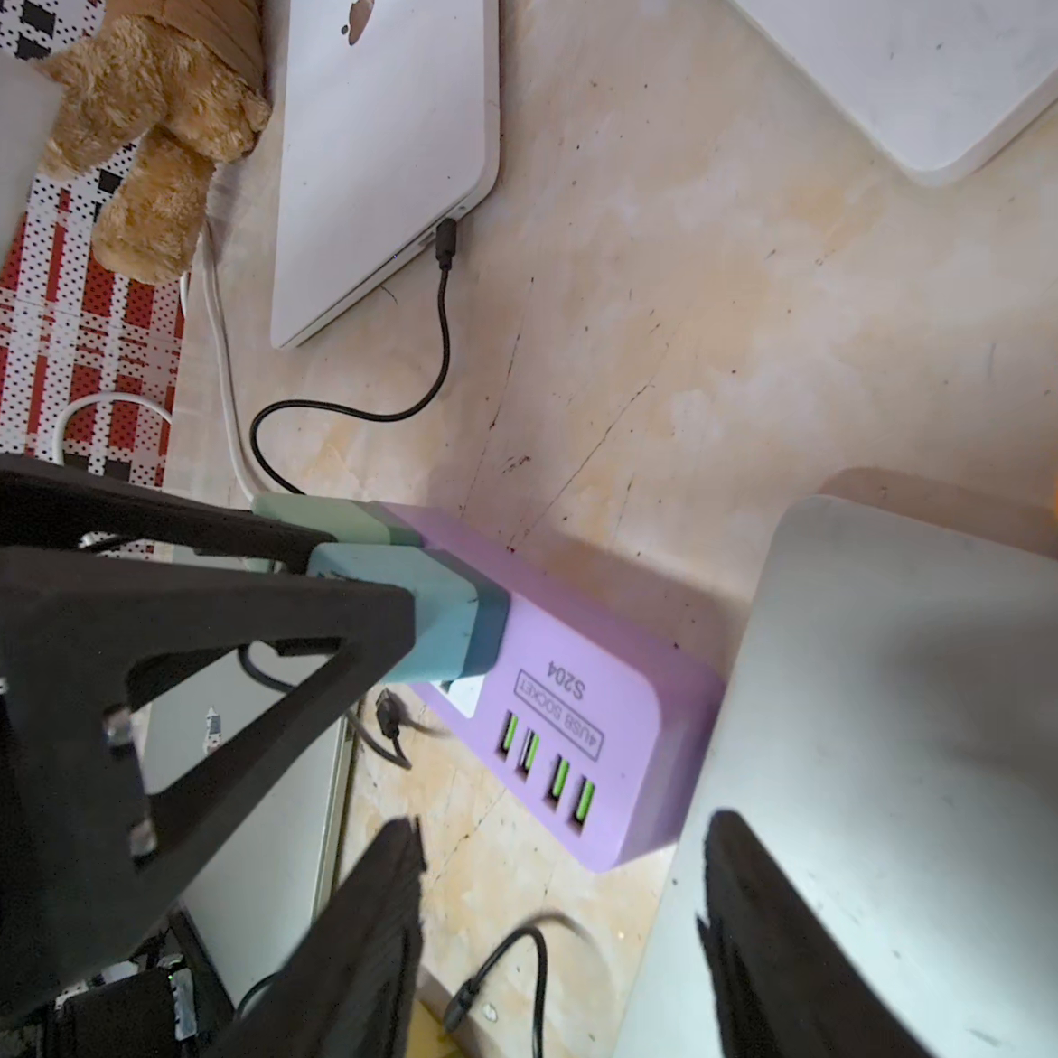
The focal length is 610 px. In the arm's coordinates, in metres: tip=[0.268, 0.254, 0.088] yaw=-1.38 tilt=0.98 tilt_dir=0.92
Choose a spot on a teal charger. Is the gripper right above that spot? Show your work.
Teal charger: at (424, 600)
Going straight down, the gripper lands at: (759, 803)
Offset right in the picture: about -0.067 m
Offset up in the picture: about 0.043 m
Picture right, in the arm's axes = (cos(yaw), sin(yaw)) = (cos(-1.38), sin(-1.38)) = (0.190, -0.982)
Picture up, in the arm's axes = (-sin(yaw), cos(yaw)) = (0.982, 0.190)
Move = offset right * picture right + offset up * picture up = -0.067 * (0.190, -0.982) + 0.043 * (0.982, 0.190) = (0.029, 0.074) m
New position = tip + move = (0.268, 0.254) + (0.029, 0.074) = (0.297, 0.328) m
Distance to move = sqrt(0.029^2 + 0.074^2) = 0.079 m
Lined up (within 0.02 m)? 0.079 >= 0.02, so no
